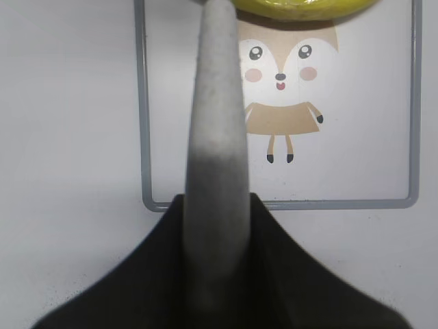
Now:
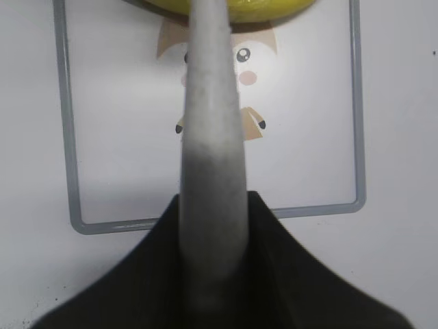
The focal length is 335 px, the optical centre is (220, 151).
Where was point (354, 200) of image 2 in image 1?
[406, 196]
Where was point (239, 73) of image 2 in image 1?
[300, 69]
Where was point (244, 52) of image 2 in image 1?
[306, 49]
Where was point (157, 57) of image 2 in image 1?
hidden
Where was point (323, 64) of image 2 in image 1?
[383, 62]
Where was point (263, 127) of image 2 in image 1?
[320, 121]
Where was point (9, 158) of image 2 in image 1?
[89, 139]
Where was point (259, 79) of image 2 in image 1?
[318, 75]
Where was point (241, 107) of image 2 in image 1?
[301, 101]
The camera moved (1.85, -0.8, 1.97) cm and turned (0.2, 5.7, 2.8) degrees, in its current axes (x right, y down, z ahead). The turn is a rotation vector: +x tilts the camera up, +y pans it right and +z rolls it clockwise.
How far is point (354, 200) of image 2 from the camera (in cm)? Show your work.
Same point in image 1: (406, 196)
Lens distortion: small
Without the rotation = (406, 196) rotated by (-0.2, -5.7, -2.8) degrees = (366, 187)
Disparity in y = 187 − 200 = -13 px
Pixels from centre = 187 − 151 = 36 px
Depth = (focal length × move down − pixels from centre × move ahead) / disparity = (335 × (-0.8) − 36 × 1.97) / (-13) = (-268 − 70.92) / (-13) = -338.92 / (-13) = 26.1 cm
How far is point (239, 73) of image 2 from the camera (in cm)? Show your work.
Same point in image 1: (300, 69)
Lens distortion: small
Without the rotation = (300, 69) rotated by (-0.2, -5.7, -2.8) degrees = (261, 69)
Disparity in x = 261 − 239 = 22 px
Pixels from centre = 261 − 220 = 41 px
Depth = (focal length × move right − pixels from centre × move ahead) / disparity = (335 × 1.85 − 41 × 1.97) / 22 = (619.75 − 80.77) / 22 = 538.98 / 22 = 24.5 cm
